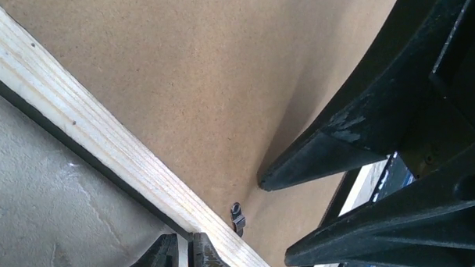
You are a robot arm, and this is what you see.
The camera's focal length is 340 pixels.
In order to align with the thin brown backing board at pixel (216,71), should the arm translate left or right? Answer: Right
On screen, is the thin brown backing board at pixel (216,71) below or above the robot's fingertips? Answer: Above
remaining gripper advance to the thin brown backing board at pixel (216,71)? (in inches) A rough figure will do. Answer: 2 in
